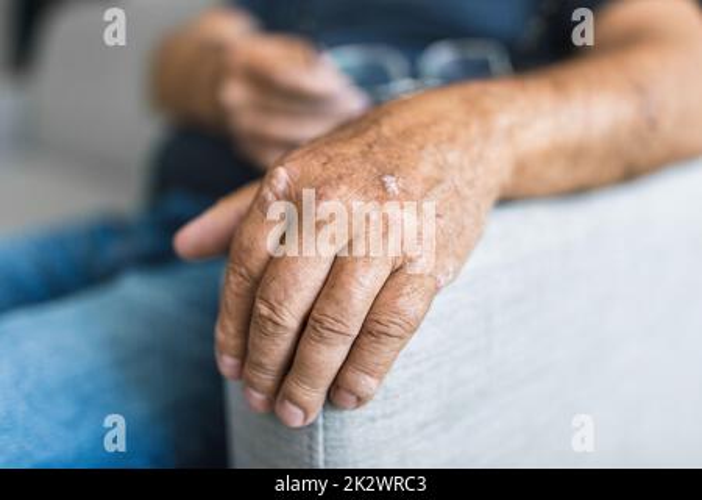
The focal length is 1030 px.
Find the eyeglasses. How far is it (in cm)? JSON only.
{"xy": [423, 71], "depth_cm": 80.8}
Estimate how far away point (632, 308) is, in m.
0.63
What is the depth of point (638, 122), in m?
0.64
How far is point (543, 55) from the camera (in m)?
0.82
